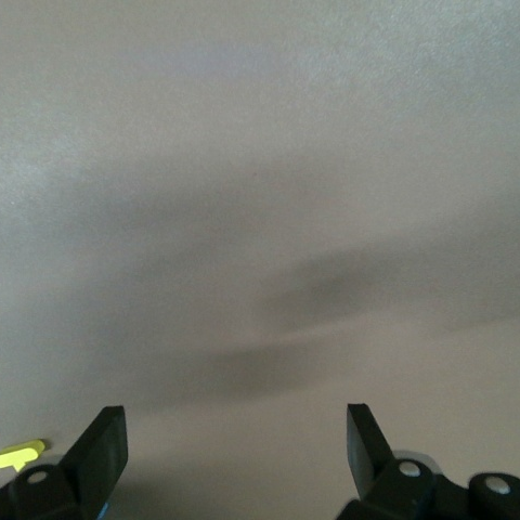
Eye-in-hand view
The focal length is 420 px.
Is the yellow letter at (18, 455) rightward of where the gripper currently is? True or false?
False.

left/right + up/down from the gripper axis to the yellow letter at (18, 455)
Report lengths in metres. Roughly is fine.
0.14 m to the left, 0.07 m down.

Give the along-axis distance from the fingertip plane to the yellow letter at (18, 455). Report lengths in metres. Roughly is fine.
0.08 m.

